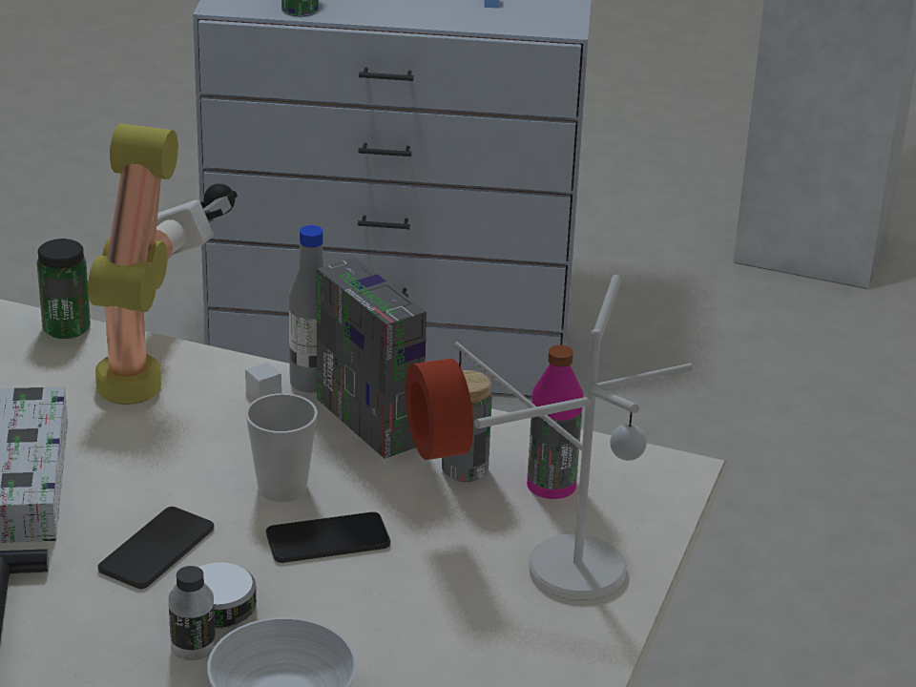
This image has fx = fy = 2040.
* **the spot at pixel column 531, row 469 z distance from camera (m):** 2.55
* **depth of the phone @ column 156, row 547 (m):** 2.43
* **depth reading for the cube @ column 262, row 381 (m):** 2.71
* **the spot at pixel column 685, row 481 vs the spot at pixel column 675, row 623 nearer camera:** spot at pixel column 685, row 481
* **estimated depth of the jar @ column 63, row 288 (m):** 2.80
* **the bottle @ column 545, row 442 vs the spot at pixel column 690, row 404 farther:** spot at pixel column 690, row 404
* **distance camera to the spot at pixel column 13, row 486 (m):** 2.45
* **the spot at pixel column 27, row 529 depth value (m):** 2.44
